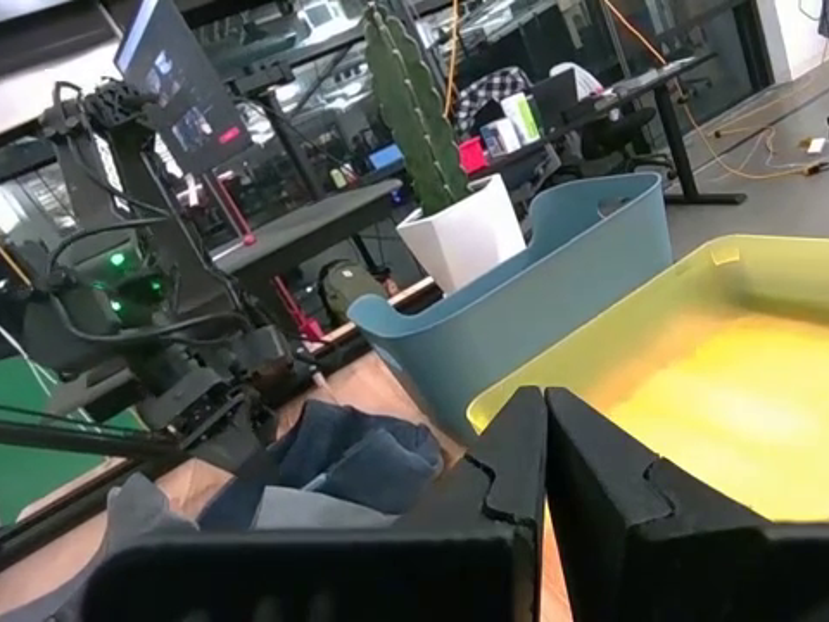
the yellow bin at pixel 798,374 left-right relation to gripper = right
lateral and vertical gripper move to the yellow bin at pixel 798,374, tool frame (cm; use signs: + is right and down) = 18.7, 11.0
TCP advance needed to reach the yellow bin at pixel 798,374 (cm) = 23.4
